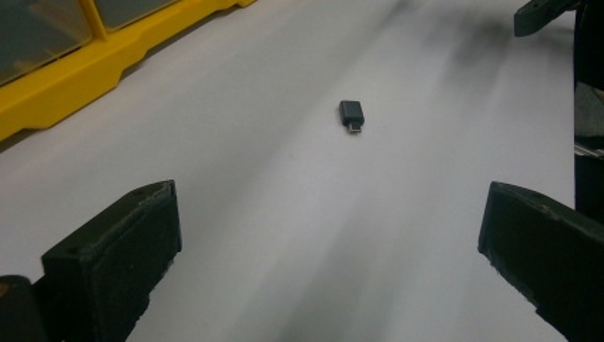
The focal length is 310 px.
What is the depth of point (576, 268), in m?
0.064
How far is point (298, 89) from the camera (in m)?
0.232
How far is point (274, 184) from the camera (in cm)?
18.1
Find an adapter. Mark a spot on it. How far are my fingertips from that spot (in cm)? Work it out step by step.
Where the fingertips would meet: at (328, 191), depth ≈ 11.4 cm
Adapter: at (351, 114), depth ≈ 21.2 cm
Forward = object depth - fingertip depth = 21.2 - 11.4 = 9.8 cm
Right of the fingertips ≈ 2.4 cm
Down from the fingertips ≈ -4.6 cm
Distance = √(forward² + right² + down²) = √(9.8² + 2.4² + (-4.6)²) = 11.1 cm
